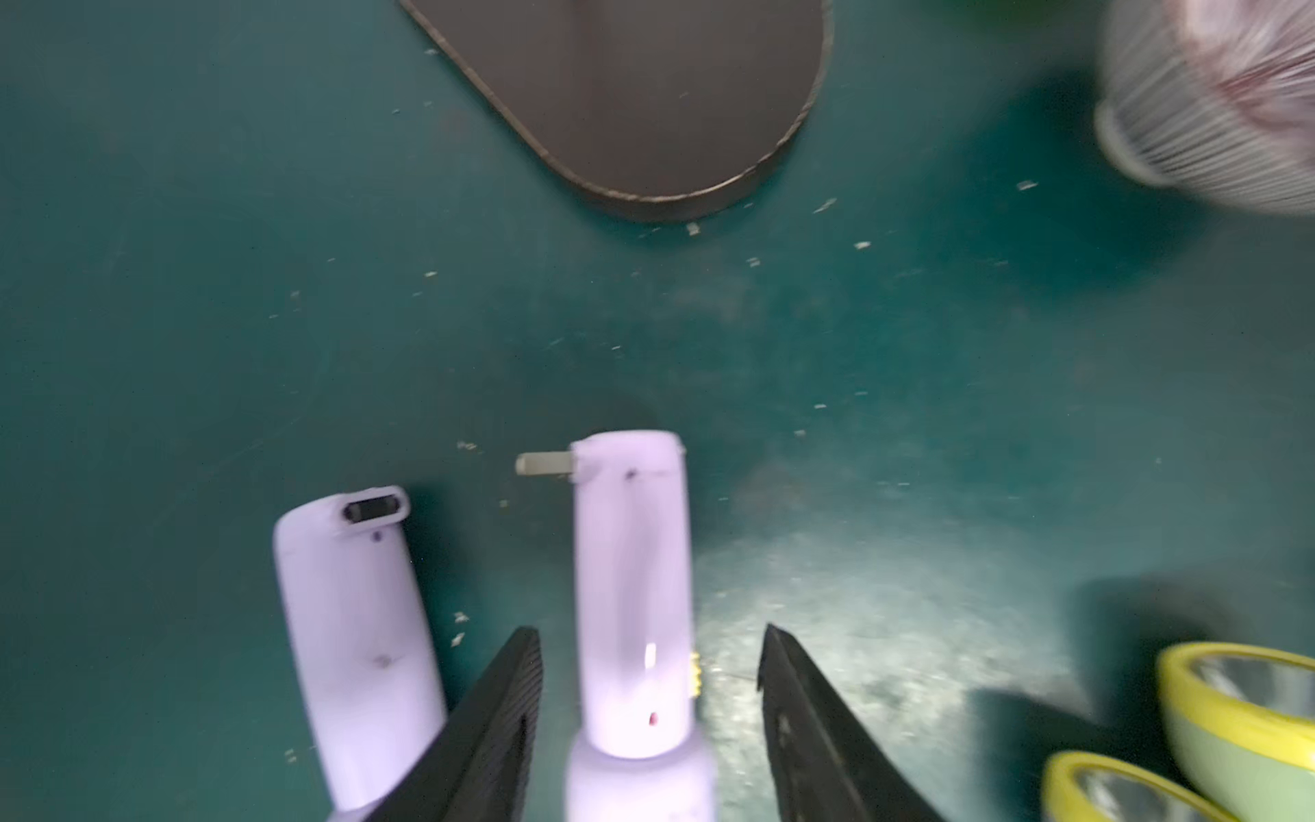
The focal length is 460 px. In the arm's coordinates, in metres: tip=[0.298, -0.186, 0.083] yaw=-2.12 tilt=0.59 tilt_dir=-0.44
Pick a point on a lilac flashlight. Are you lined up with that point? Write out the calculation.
Lilac flashlight: pixel (634, 568)
Where the gripper would land: (660, 600)
Error right in the image: about -0.007 m
Error up in the image: about 0.008 m
Image right, in the arm's axes = (cos(yaw), sin(yaw)) = (cos(-2.12), sin(-2.12)) = (-0.522, -0.853)
Image up, in the arm's axes = (-sin(yaw), cos(yaw)) = (0.853, -0.522)
Move = error right * image right + error up * image up = -0.007 * (-0.522, -0.853) + 0.008 * (0.853, -0.522) = (0.010, 0.002) m
Goal = tip + move = (0.298, -0.186) + (0.010, 0.002) = (0.308, -0.184) m
Length of the move = sqrt(0.010^2 + 0.002^2) = 0.010 m
Lined up (within 0.02 m)? 0.010 < 0.02, so yes
